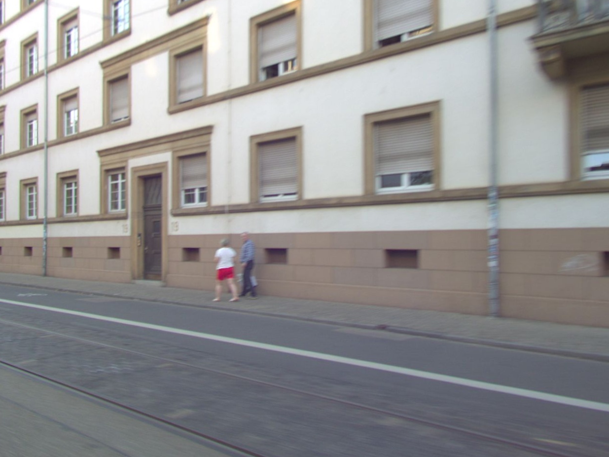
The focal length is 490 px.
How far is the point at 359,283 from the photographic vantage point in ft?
37.7

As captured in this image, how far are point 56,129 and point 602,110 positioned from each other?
749 inches

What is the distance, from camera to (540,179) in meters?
9.36

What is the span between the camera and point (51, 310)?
10.7 m

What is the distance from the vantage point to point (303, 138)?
12.4 meters

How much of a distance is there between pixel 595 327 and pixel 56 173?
1910cm

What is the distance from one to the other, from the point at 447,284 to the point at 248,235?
4.98 metres

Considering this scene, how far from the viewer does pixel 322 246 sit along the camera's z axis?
12061 mm

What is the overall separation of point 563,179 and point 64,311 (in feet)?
33.6

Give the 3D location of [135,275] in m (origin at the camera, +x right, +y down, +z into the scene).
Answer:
(-5.78, 1.57, 16.39)

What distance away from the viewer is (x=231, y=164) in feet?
45.5

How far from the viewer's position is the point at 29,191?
22.1m

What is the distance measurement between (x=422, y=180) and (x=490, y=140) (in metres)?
1.80

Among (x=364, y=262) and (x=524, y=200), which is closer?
(x=524, y=200)

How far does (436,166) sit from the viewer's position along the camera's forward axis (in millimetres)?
10461

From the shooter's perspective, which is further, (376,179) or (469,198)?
(376,179)

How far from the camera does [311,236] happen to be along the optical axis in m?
12.2

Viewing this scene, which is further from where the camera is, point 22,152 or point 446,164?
point 22,152

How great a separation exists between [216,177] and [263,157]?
1699 millimetres

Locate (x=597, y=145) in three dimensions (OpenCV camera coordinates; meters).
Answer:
(5.02, -1.38, 9.00)

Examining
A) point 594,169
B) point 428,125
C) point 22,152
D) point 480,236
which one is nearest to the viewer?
point 594,169

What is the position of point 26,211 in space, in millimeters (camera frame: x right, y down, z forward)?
(-12890, -768, 21754)

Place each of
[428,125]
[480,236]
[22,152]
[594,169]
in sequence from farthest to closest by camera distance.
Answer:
[22,152] > [428,125] > [480,236] > [594,169]
